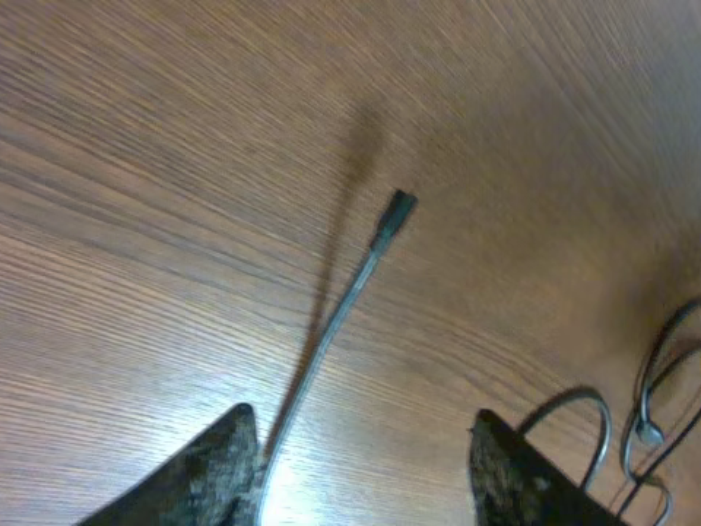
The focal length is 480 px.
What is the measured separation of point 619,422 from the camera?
416 millimetres

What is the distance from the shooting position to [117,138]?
0.162m

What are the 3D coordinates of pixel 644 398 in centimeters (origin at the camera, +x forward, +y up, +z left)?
(41.5, -12.3, -26.8)

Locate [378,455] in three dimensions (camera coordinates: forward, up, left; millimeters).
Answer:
(276, -112, -17)

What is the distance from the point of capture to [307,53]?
0.595 ft

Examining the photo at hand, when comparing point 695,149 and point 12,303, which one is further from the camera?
point 695,149

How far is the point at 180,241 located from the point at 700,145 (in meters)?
0.362

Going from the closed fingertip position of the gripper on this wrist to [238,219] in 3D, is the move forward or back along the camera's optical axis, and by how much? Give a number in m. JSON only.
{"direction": "forward", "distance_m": 0.095}

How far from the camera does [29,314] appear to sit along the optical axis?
167mm

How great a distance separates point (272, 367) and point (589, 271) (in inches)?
8.86

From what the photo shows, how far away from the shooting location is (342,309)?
0.748ft

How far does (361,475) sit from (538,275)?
161mm

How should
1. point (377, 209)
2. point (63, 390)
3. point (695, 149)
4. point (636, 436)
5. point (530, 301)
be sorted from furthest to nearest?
point (636, 436)
point (695, 149)
point (530, 301)
point (377, 209)
point (63, 390)

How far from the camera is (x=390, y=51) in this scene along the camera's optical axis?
0.647ft

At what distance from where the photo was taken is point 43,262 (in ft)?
0.536

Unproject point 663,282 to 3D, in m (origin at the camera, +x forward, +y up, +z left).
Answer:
(0.372, -0.016, -0.256)

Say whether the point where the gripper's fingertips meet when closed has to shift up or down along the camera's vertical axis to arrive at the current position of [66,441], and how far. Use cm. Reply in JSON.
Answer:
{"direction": "down", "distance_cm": 3.5}

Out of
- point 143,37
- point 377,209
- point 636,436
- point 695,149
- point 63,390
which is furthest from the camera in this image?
point 636,436

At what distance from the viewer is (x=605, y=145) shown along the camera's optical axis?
281 millimetres

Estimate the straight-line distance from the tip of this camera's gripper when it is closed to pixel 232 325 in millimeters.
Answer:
122

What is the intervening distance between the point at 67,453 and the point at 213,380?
0.060 m

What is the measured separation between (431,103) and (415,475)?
224 millimetres

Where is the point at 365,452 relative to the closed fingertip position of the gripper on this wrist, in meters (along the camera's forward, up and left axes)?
(0.174, -0.074, -0.005)

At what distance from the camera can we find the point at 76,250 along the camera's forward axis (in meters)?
0.167

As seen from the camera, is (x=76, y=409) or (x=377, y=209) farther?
(x=377, y=209)

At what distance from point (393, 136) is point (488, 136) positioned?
57 millimetres
